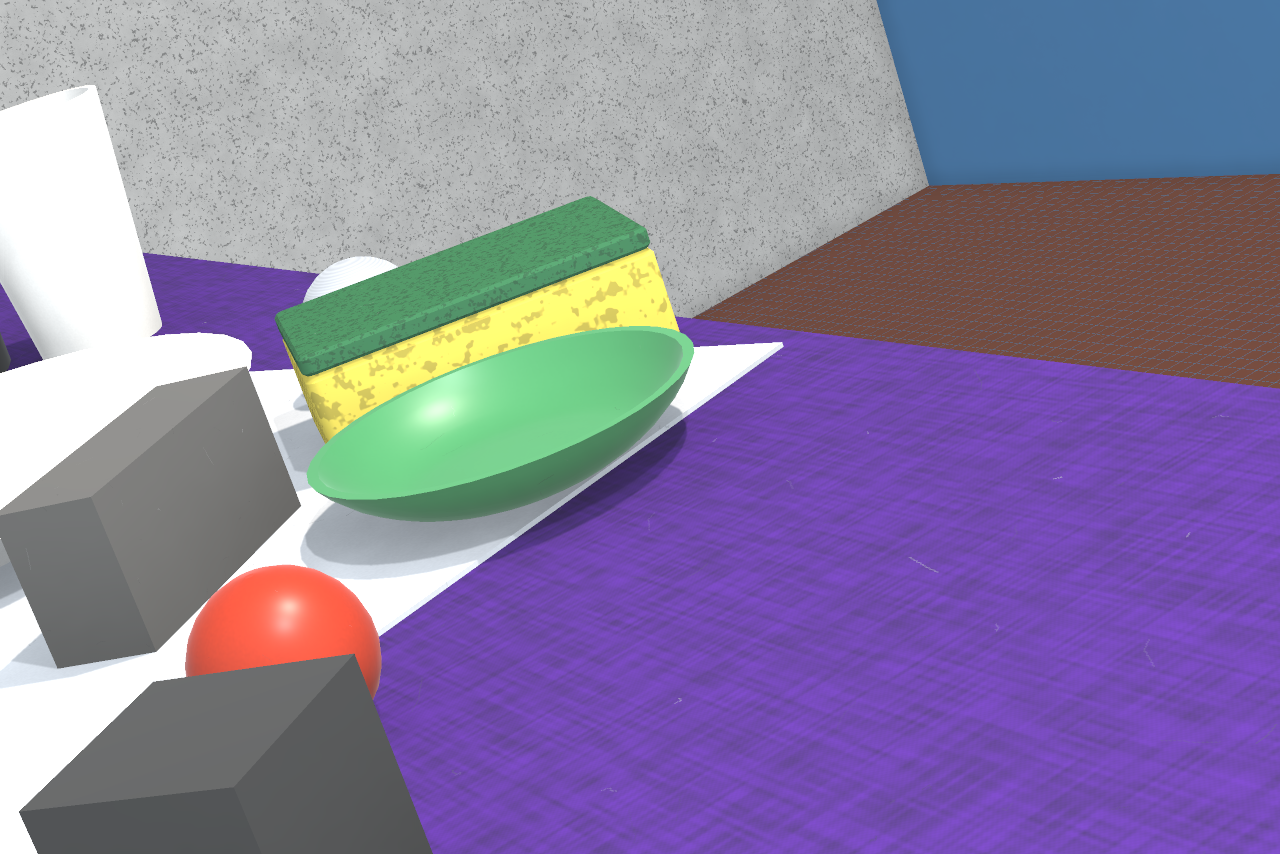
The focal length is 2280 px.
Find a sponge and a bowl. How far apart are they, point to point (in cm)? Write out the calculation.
Sponge: at (472, 307), depth ≈ 63.6 cm
Bowl: at (505, 426), depth ≈ 62.2 cm
Offset across the image ≈ 3.5 cm
Depth offset = 63.6 - 62.2 = 1.4 cm
Total distance = √(offset across the image² + depth offset²) = √(3.5² + 1.4²) = 3.8 cm
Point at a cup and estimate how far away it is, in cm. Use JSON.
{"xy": [69, 228], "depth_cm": 87.3}
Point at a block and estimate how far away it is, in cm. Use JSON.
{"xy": [148, 518], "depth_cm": 56.2}
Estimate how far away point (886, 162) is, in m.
4.480
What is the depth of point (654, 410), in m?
0.557
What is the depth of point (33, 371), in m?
0.815
